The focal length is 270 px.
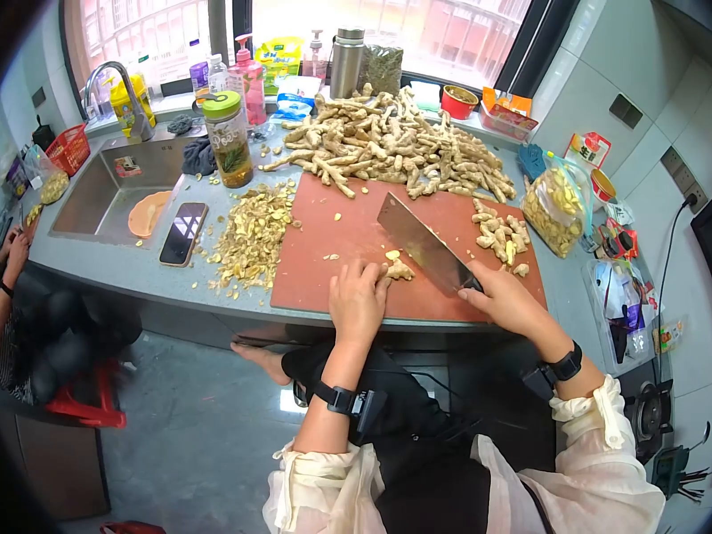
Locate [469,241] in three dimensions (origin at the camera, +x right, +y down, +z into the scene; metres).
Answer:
(0.229, -0.050, 0.515)

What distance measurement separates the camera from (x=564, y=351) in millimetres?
266

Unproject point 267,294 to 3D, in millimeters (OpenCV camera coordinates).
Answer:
(-149, 46, 440)

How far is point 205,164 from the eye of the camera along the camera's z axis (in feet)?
1.749

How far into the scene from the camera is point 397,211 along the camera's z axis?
15.91 inches

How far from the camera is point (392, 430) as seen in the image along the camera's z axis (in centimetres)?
47.1

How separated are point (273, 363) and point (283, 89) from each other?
836 mm

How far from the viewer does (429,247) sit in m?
0.410

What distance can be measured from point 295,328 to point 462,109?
0.853 metres

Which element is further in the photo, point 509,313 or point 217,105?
point 217,105

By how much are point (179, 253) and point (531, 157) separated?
1.017 meters

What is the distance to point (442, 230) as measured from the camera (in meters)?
0.525

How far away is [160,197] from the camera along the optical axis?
698mm

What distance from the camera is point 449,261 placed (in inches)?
15.14

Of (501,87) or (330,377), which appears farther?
(501,87)

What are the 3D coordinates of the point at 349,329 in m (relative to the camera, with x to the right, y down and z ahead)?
(-0.010, 0.089, 0.383)

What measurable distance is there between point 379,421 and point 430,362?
808 mm

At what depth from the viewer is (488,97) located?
0.701 m

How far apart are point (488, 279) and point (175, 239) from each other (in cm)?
56.3

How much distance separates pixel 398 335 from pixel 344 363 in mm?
1020

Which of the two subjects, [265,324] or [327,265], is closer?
[327,265]

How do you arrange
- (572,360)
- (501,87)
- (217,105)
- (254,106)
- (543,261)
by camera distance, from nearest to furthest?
(572,360)
(217,105)
(543,261)
(254,106)
(501,87)

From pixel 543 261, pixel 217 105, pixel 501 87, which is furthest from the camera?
pixel 501 87
